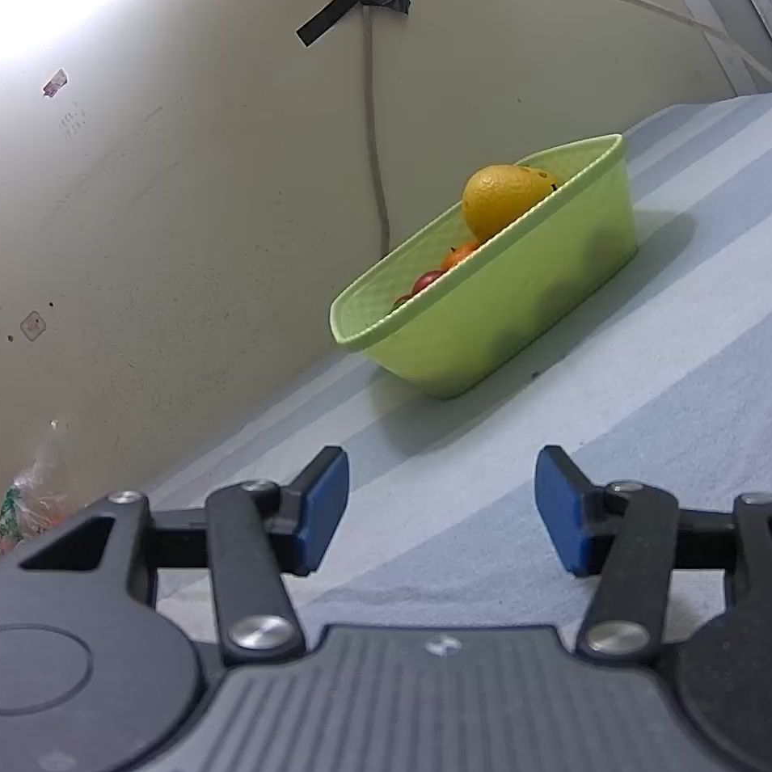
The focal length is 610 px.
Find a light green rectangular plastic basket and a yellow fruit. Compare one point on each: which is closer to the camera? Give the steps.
Light green rectangular plastic basket: at (563, 249), depth ~ 25.9 cm
Yellow fruit: at (500, 194), depth ~ 33.2 cm
Comparison: 25.9 < 33.2
Answer: light green rectangular plastic basket
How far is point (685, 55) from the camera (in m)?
0.50
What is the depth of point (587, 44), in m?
0.50
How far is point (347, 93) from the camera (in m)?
0.50
